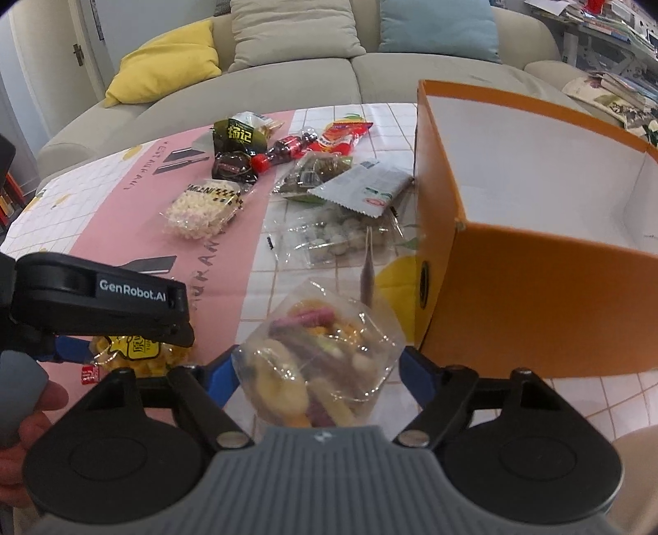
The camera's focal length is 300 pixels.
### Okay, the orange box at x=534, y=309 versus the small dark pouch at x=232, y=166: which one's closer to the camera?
That's the orange box.

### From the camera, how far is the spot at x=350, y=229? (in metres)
0.249 meters or so.

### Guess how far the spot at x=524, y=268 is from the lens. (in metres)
0.096 meters from the camera.

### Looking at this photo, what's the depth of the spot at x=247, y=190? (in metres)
Around 0.324 meters.

